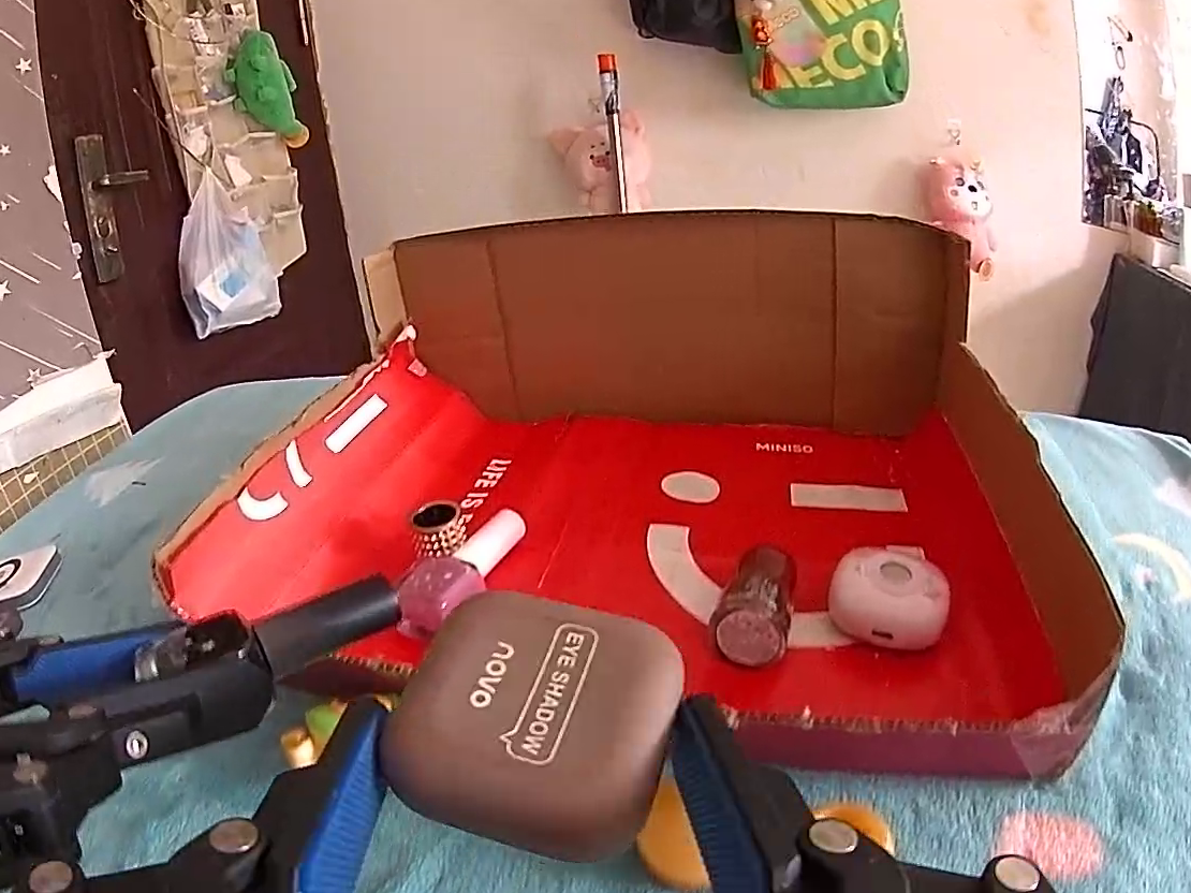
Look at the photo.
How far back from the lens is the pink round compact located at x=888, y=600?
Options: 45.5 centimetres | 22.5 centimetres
22.5 centimetres

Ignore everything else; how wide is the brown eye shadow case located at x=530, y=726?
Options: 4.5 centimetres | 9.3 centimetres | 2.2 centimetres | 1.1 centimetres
4.5 centimetres

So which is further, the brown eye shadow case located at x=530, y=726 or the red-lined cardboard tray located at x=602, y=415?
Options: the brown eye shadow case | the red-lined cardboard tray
the red-lined cardboard tray

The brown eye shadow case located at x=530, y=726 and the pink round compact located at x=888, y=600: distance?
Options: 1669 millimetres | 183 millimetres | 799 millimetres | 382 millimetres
183 millimetres

